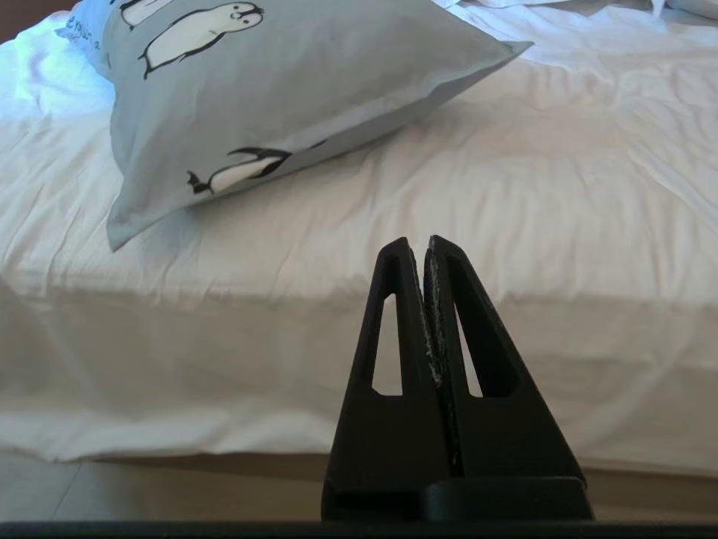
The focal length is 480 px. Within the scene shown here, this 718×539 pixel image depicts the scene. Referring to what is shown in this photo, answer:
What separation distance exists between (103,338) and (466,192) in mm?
376

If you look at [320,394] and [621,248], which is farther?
[320,394]

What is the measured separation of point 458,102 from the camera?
0.579 metres

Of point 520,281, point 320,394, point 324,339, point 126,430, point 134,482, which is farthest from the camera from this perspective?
point 134,482

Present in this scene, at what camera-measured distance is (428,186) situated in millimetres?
453

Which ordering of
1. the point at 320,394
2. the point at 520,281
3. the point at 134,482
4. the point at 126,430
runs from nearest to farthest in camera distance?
1. the point at 520,281
2. the point at 320,394
3. the point at 126,430
4. the point at 134,482

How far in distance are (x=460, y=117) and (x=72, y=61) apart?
0.575m

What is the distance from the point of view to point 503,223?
0.416 metres

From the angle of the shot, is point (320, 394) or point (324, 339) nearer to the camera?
point (324, 339)

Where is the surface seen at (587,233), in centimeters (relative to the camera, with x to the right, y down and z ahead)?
(19.8, -3.1, 40.4)

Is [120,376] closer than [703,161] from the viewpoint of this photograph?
No

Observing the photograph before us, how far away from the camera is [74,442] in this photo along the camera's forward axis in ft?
1.888

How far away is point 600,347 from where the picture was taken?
40.4 cm

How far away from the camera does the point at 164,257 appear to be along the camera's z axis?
1.431 feet

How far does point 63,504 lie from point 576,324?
0.885 meters

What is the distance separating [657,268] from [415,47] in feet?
0.925

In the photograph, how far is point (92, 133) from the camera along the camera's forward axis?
1.837 feet

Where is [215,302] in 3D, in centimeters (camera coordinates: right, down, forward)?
(-12.5, 2.9, 43.0)

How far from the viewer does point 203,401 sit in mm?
532

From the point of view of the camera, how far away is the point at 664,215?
16.08 inches

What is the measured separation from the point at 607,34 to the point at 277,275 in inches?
26.64

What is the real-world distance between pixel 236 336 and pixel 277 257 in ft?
0.294

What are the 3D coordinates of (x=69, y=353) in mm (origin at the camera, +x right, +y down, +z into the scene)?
(-294, 86, 505)
